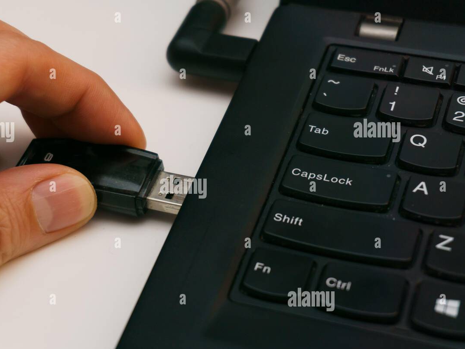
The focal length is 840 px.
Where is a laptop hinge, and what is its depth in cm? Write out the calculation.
Pixel: (379, 27)
Opposite edges: (358, 27), (399, 27)
Size in the image = 399 - 358 = 41 px
Actual size ≈ 1.2 cm
Depth = focal length × actual size / size in the image = 840 × 1.2 / 41 = 24.6 cm
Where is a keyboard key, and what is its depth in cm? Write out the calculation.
Pixel: (341, 233)
Opposite edges: (266, 220), (414, 246)
Size in the image = √((414 - 266)² + (246 - 220)²) = 150 px
Actual size ≈ 3.6 cm
Depth = focal length × actual size / size in the image = 840 × 3.6 / 150 = 20.2 cm
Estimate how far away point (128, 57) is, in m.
0.294
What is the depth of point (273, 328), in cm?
19.2
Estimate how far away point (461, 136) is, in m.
0.216
